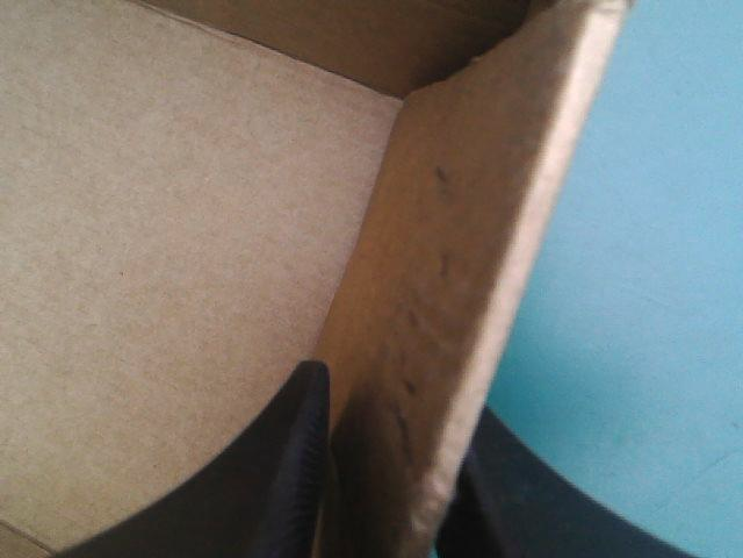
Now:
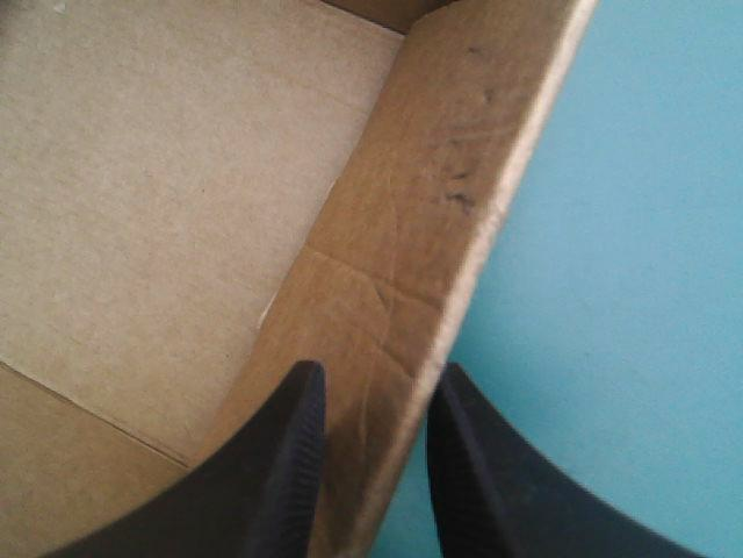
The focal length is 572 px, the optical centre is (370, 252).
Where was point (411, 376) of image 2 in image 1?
moved
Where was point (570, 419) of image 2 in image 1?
[727, 360]
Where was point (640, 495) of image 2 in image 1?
out of view
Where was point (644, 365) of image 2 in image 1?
out of view
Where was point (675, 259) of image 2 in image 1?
out of view
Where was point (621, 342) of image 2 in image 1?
out of view
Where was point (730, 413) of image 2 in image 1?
out of view
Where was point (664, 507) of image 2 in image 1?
out of view
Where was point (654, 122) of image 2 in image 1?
out of view
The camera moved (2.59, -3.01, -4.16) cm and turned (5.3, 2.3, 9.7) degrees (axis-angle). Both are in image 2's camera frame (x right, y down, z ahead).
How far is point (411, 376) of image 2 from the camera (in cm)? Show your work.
Match in image 1: it moved, so can't triangulate
Depth ≈ 10.7 cm
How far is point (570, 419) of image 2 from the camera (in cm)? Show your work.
Match in image 1: (727, 360)
Lens distortion: small
Corrected for the turn = (727, 360) rotated by (-5.3, -2.3, -9.7) degrees = (719, 352)
Shift in x = 719 - 570 = 149 px
Pixels from centre = 719 - 370 = 349 px
Depth = (focal length × move right - pixels from centre × move ahead) / shift = (572 × 2.59 - 349 × (-4.16)) / 149 = (1481.48 - (-1451.84)) / 149 = 2933.32 / 149 = 19.7 cm
